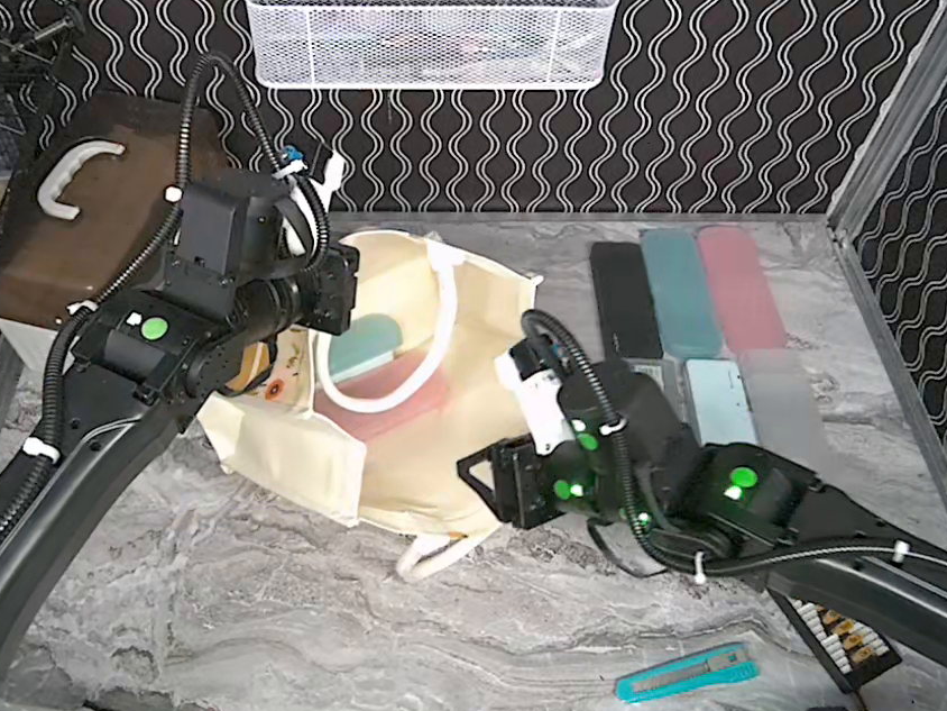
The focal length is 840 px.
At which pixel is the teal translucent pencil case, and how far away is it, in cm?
(686, 306), 110.8 cm
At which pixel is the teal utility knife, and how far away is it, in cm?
(705, 668), 83.1 cm
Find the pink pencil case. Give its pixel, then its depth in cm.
(751, 317), 112.0 cm
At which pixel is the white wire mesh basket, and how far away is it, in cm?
(310, 15), 86.4 cm
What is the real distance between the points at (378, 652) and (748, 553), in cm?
45.4
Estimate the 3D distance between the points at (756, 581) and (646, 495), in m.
0.08
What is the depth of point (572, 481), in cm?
63.4
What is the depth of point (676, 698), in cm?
82.2
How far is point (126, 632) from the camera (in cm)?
86.3
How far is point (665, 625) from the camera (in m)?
0.87
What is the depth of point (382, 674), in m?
0.84
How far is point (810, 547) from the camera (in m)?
0.50
